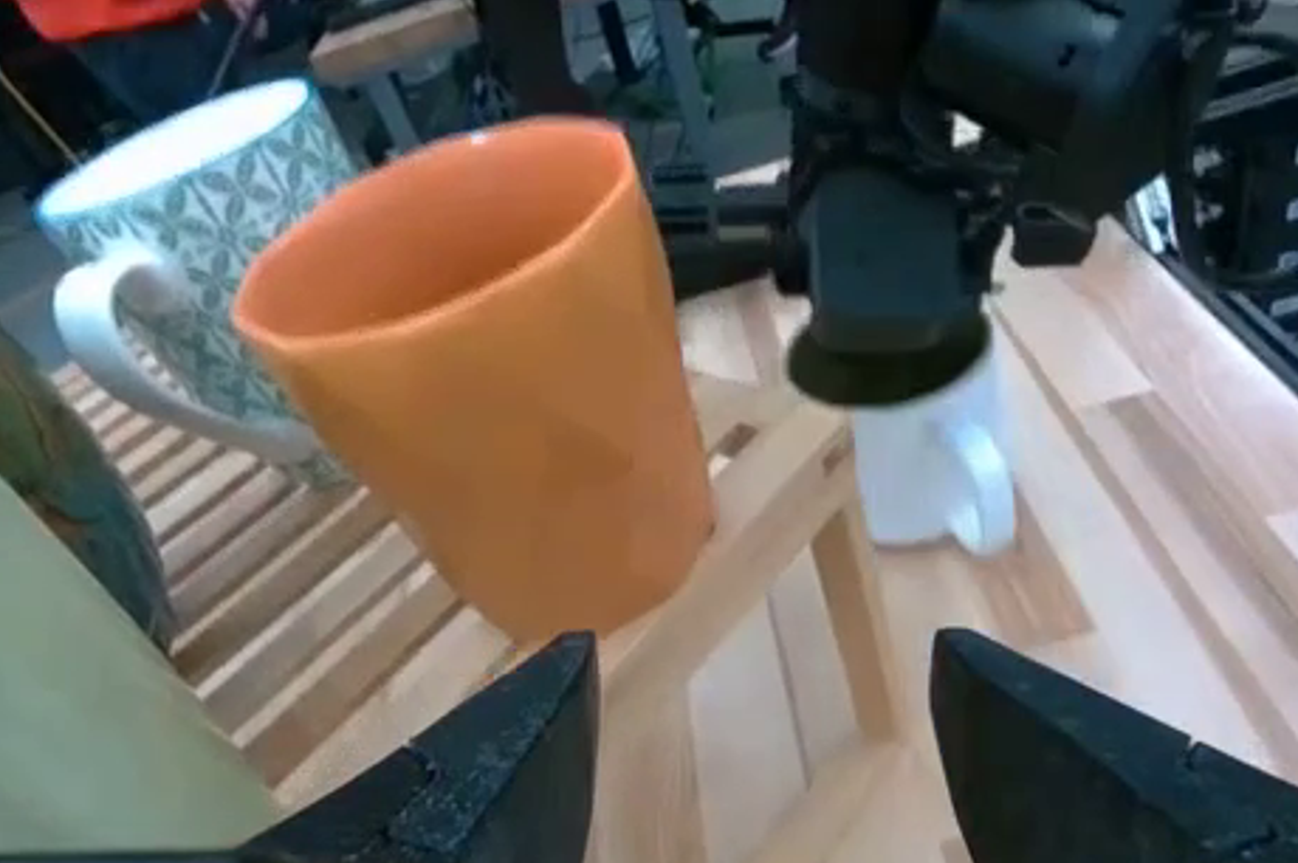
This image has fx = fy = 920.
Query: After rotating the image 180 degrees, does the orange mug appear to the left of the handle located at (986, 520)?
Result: No
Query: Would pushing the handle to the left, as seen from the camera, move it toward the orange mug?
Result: Yes
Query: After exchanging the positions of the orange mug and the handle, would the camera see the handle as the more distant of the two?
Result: No
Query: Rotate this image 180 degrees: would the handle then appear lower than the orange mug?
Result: No
